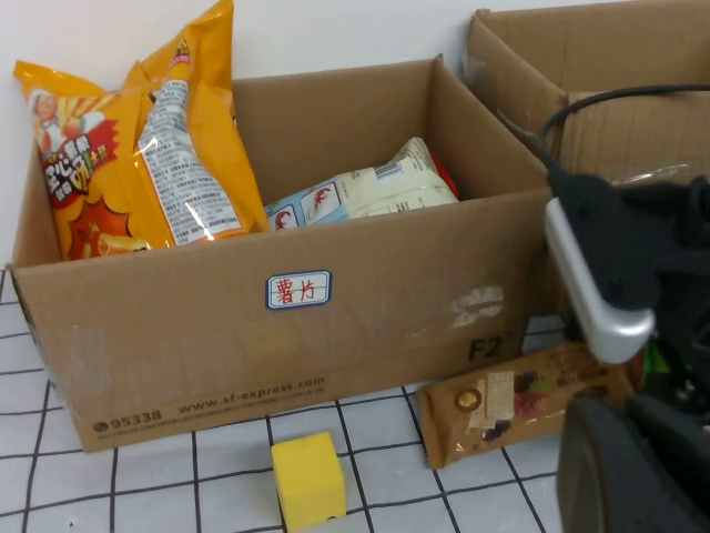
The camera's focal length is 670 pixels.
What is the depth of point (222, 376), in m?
0.414
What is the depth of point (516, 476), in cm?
42.0
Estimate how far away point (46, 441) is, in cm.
43.7
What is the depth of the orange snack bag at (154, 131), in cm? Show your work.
Actual size ≈ 12.3 cm
Endpoints: (41, 152), (232, 117)
Size in the image = √((232 − 41)² + (152 − 117)²) = 194 px
Depth = focal length × actual size / size in the image = 670 × 12.3 / 194 = 42.5 cm
